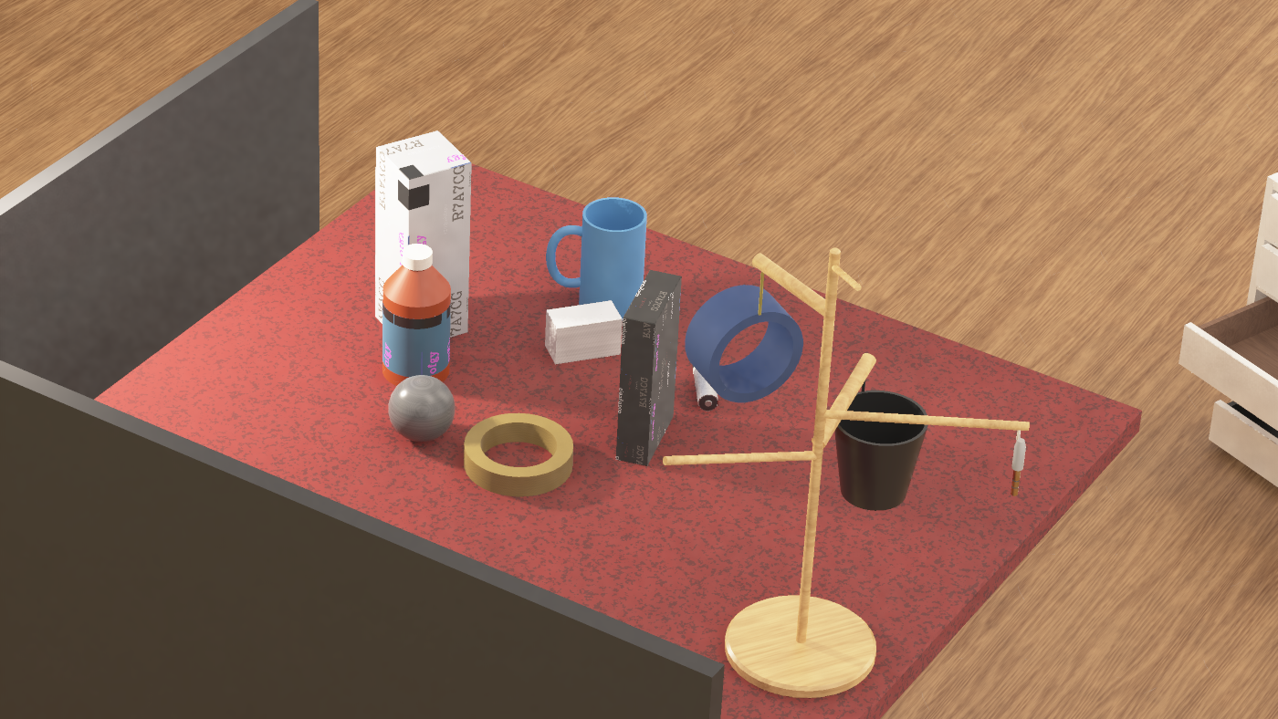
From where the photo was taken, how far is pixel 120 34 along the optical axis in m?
6.201

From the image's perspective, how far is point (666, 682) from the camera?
3068mm

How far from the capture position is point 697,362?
3375 millimetres

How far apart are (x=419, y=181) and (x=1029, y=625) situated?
1545 millimetres

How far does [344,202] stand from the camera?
228.46 inches

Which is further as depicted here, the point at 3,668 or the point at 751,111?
the point at 751,111

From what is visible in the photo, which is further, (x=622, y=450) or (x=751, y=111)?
(x=751, y=111)

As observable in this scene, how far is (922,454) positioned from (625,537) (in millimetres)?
336

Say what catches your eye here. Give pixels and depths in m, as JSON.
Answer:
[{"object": "box", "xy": [424, 214], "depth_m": 3.787}]

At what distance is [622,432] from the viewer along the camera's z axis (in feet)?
12.160

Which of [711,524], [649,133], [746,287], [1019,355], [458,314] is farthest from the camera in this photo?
[649,133]

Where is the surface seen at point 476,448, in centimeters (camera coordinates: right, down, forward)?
(-16.0, 8.8, 369.2)

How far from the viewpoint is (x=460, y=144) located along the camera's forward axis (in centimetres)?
595.9

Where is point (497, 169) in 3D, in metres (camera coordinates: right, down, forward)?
(-0.224, -0.300, 5.903)

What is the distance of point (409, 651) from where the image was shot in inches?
126.80

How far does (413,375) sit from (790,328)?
0.565 m

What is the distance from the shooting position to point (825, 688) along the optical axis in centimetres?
342.8

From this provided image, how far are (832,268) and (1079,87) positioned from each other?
303.6cm
